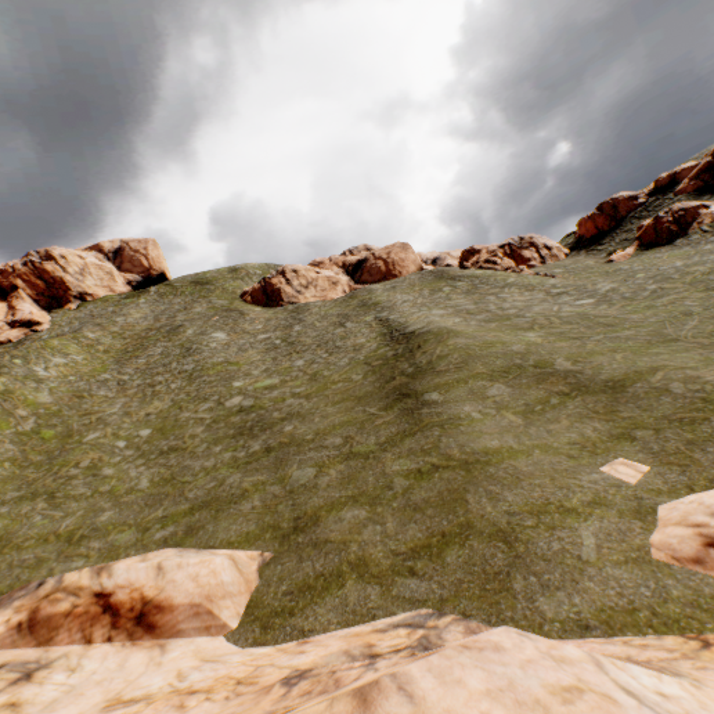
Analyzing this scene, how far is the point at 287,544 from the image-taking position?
1336cm

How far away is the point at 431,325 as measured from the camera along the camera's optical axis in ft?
94.3

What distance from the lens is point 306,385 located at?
91.8 ft

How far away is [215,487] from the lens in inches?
738

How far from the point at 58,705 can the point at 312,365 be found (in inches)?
965

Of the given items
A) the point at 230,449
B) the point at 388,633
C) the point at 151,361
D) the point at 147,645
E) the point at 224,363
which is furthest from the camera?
the point at 151,361

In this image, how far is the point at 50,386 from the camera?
3409 centimetres

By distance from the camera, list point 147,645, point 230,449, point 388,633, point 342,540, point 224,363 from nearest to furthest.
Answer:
1. point 388,633
2. point 147,645
3. point 342,540
4. point 230,449
5. point 224,363

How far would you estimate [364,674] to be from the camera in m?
5.37

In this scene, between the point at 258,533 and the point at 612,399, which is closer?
the point at 258,533

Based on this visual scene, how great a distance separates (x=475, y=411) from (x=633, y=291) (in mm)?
20132

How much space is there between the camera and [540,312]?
98.8 feet

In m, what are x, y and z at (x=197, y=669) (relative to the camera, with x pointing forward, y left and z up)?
(8.61, 3.11, -6.04)

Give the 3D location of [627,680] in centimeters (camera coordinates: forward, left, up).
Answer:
(352, -206, -247)

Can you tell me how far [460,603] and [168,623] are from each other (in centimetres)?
681

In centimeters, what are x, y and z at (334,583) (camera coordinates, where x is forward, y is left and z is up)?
(1100, 58, -556)

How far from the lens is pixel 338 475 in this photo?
16195 mm

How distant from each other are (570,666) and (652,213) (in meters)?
57.0

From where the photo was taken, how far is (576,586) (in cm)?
888

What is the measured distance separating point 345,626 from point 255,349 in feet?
107

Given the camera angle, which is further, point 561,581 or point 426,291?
point 426,291

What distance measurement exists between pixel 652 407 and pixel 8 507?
88.5ft

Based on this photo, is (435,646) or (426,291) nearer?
(435,646)
